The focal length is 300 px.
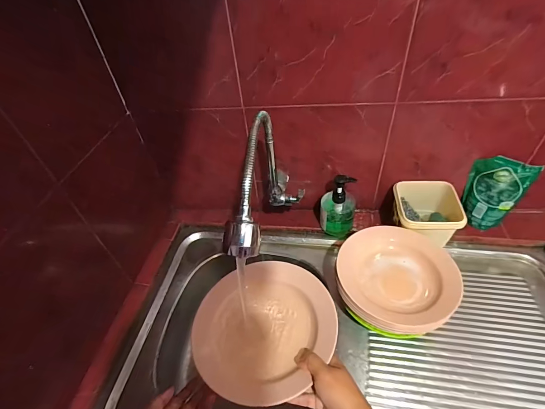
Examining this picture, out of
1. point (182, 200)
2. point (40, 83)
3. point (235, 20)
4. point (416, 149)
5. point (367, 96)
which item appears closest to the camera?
point (40, 83)

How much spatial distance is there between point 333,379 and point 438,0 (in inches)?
22.12

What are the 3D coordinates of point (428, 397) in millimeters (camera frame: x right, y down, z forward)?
(260, 321, 499)

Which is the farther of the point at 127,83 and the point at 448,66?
the point at 127,83

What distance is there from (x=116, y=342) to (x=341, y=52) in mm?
685

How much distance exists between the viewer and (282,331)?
47.4 centimetres

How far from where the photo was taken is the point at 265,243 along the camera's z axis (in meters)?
0.754

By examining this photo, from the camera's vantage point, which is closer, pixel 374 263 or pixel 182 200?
pixel 374 263

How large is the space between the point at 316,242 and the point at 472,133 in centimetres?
40.2

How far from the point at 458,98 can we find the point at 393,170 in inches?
7.43

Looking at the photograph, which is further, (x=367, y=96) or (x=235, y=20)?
(x=367, y=96)

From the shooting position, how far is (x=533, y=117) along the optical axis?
55.4cm

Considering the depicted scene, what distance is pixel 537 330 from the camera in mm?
561

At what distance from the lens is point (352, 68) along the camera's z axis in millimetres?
534

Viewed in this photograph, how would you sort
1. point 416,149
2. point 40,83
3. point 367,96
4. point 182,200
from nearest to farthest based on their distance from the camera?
1. point 40,83
2. point 367,96
3. point 416,149
4. point 182,200

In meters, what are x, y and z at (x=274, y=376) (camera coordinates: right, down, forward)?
(0.004, 0.243, 0.423)

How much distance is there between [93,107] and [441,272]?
0.711 metres

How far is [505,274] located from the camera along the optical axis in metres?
0.651

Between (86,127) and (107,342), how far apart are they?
16.08 inches

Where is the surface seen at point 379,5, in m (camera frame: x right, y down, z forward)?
(0.167, -0.311, 0.468)

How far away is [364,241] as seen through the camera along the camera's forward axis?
2.065 feet

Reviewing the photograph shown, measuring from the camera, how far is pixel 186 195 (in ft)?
2.601

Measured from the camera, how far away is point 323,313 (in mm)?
463
